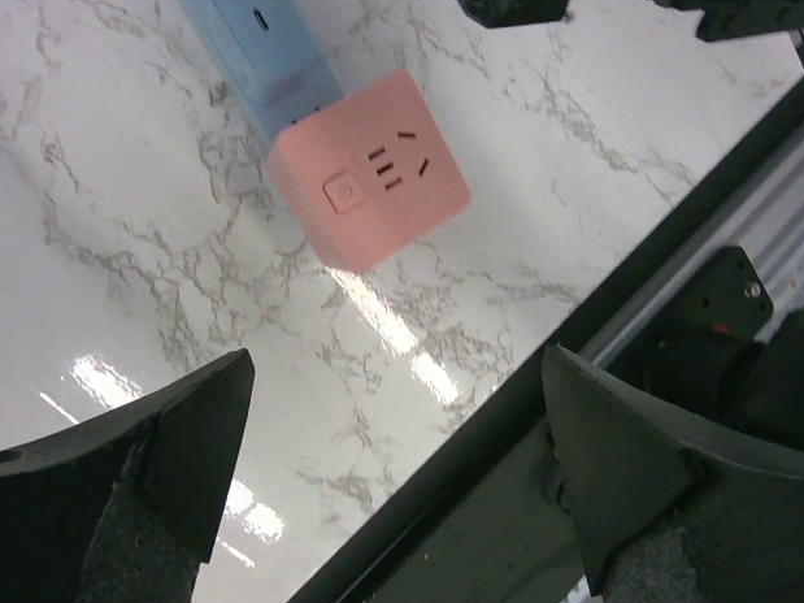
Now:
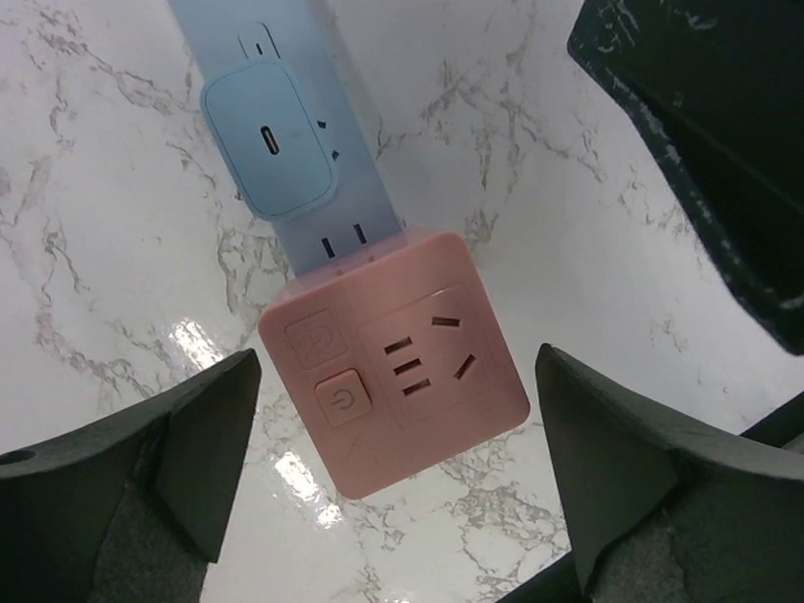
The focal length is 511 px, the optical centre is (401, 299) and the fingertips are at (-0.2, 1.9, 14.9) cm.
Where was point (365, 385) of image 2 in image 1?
[358, 183]
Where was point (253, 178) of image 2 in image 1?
[251, 48]
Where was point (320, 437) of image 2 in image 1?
[330, 220]
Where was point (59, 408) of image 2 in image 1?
[72, 301]
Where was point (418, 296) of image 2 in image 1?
[385, 118]
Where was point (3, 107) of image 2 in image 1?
out of view
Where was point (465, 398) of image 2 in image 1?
[427, 189]
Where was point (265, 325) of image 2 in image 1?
[283, 143]
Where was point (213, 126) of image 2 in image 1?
[215, 7]
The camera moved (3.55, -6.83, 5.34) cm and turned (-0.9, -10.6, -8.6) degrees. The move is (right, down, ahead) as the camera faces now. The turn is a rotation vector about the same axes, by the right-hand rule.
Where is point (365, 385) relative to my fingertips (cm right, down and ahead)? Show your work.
Match in image 1: (358, 183)
Lens distortion: small
With the camera's turn undone = (358, 183) rotated by (0.9, 10.6, 8.6) degrees = (471, 176)
Disparity in y = 176 - 385 = -209 px
Pixels from centre = 176 - 299 = -123 px
Depth = (focal length * move down - pixels from centre * move ahead) / disparity = (511 * (-6.83) - (-123) * 5.34) / (-209) = (-3490.13 - (-656.82)) / (-209) = -2833.31 / (-209) = 13.6 cm
Right of the camera = (x - centre x) * depth / focal length = (365 - 401) * 13.6 / 511 = -1.0 cm
Down from the camera = (y - centre y) * depth / focal length = (385 - 299) * 13.6 / 511 = 2.3 cm
From the fingertips = (right, down, depth) - fingertips = (-1.0, 2.3, 13.6) - (-0.2, 1.9, 14.9) = (-0.8, 0.4, -1.3) cm
Between the fingers? yes
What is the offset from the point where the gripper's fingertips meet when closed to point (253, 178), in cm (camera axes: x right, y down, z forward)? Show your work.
Match in image 1: (251, 48)
Lens distortion: small
With the camera's turn undone = (251, 48) rotated by (0.9, 10.6, 8.6) degrees = (387, 33)
Disparity in y = 33 - 178 = -145 px
Pixels from centre = 33 - 299 = -266 px
Depth = (focal length * move down - pixels from centre * move ahead) / disparity = (511 * (-6.83) - (-266) * 5.34) / (-145) = (-3490.13 - (-1420.44)) / (-145) = -2069.69 / (-145) = 14.3 cm
Right of the camera = (x - centre x) * depth / focal length = (253 - 401) * 14.3 / 511 = -4.1 cm
Down from the camera = (y - centre y) * depth / focal length = (178 - 299) * 14.3 / 511 = -3.4 cm
From the fingertips = (right, down, depth) - fingertips = (-4.1, -3.4, 14.3) - (-0.2, 1.9, 14.9) = (-3.9, -5.3, -0.6) cm
Between the fingers? no
